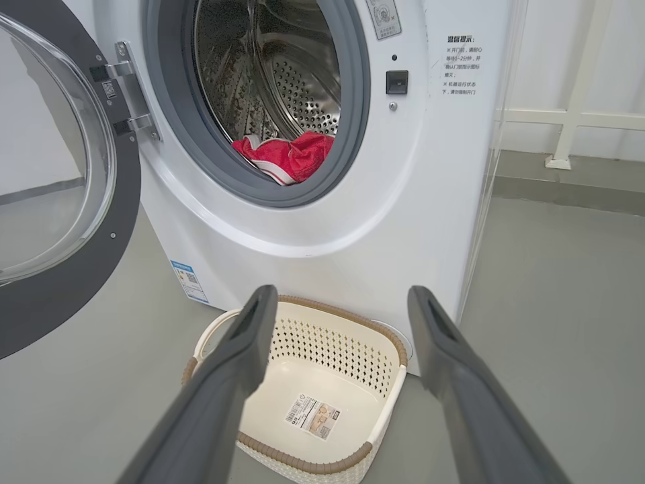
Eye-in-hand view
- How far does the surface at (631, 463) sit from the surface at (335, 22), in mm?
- About 687 mm.
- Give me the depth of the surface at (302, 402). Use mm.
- About 560 mm.
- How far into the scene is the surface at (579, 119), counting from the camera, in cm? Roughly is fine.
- About 101 cm.
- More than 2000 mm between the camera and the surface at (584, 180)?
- No.
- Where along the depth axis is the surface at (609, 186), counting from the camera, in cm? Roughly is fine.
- About 95 cm.
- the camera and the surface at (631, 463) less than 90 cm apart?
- Yes.
